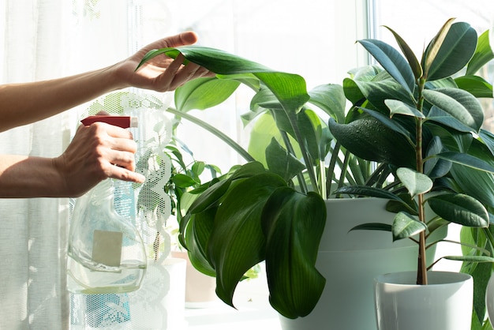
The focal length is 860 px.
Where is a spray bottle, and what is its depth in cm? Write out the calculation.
Location: (103, 238)
Endpoints: (103, 115), (103, 292)
Span in the image = 292 - 115 = 177 px
Actual span ≈ 29.3 cm
Depth = focal length · actual span / span in the image = 860 · 29.3 / 177 = 142.4 cm
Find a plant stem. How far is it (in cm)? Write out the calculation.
Location: (420, 196)
Endpoints: (420, 80), (421, 283)
Span in the image = √((421 - 420)² + (283 - 80)²) = 203 px
Actual span ≈ 27.8 cm
Depth = focal length · actual span / span in the image = 860 · 27.8 / 203 = 117.8 cm
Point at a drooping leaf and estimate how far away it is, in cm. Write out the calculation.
Location: (240, 65)
Endpoints: (150, 51), (308, 94)
Span in the image = √((308 - 150)² + (94 - 51)²) = 164 px
Actual span ≈ 22.1 cm
Depth = focal length · actual span / span in the image = 860 · 22.1 / 164 = 115.9 cm
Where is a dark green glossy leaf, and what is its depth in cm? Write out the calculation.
Location: (293, 249)
Endpoints: (292, 189), (293, 317)
Span in the image = √((293 - 292)² + (317 - 189)²) = 128 px
Actual span ≈ 17.4 cm
Depth = focal length · actual span / span in the image = 860 · 17.4 / 128 = 116.9 cm
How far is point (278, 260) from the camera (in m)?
1.170
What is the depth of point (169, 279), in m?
1.661
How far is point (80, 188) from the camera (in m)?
1.363
